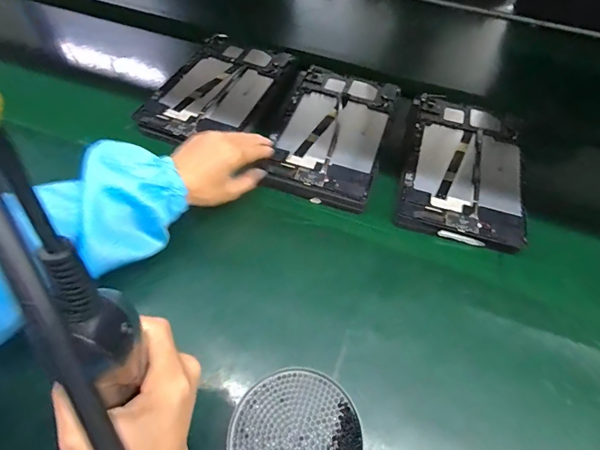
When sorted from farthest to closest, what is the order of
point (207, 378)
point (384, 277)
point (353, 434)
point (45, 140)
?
1. point (45, 140)
2. point (384, 277)
3. point (207, 378)
4. point (353, 434)

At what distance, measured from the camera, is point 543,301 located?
40.9 centimetres

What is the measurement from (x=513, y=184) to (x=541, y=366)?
22.2cm

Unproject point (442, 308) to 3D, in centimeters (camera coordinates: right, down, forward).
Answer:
(15.5, 9.1, 40.1)

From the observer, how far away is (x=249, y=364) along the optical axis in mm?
365

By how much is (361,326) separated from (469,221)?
0.18m

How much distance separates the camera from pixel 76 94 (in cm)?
55.8

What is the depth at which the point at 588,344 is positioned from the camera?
0.38m

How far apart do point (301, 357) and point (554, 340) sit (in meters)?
0.26

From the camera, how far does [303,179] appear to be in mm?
460

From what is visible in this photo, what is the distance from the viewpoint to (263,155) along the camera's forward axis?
437mm

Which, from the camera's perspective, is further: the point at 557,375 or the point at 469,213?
the point at 469,213

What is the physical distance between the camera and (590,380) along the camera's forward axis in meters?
0.37

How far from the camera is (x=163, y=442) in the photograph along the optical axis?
0.22 meters

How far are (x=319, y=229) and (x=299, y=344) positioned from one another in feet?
0.46

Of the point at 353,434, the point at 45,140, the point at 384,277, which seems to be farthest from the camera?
the point at 45,140

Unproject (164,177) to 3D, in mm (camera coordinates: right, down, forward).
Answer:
(-138, -48, 374)

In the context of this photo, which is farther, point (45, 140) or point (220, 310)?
point (45, 140)

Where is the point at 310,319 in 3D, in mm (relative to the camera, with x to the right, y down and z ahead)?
(11, 98, 384)

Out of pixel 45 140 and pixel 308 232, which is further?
pixel 45 140

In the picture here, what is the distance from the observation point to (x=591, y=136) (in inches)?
26.68

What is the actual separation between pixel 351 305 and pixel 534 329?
19.1 centimetres

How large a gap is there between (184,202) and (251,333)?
0.15 m
